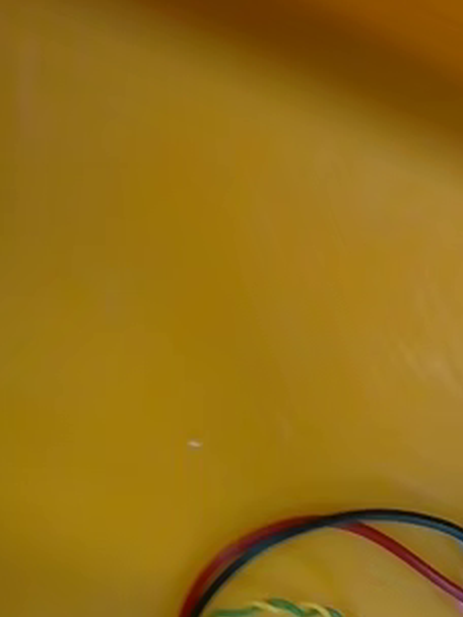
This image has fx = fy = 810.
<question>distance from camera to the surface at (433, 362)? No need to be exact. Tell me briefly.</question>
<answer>Maybe 5 inches.</answer>
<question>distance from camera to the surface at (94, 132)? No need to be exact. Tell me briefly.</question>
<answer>Maybe 5 inches.</answer>
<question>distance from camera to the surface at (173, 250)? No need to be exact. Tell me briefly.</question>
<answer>Maybe 5 inches.</answer>
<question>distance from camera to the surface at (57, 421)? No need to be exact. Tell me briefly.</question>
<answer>Maybe 5 inches.</answer>
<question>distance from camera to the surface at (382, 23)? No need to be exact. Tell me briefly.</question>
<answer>Maybe 5 inches.</answer>
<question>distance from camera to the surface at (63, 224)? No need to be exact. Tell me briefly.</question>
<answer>Maybe 5 inches.</answer>
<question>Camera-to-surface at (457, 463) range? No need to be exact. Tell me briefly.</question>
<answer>Its depth is about 5 inches.</answer>
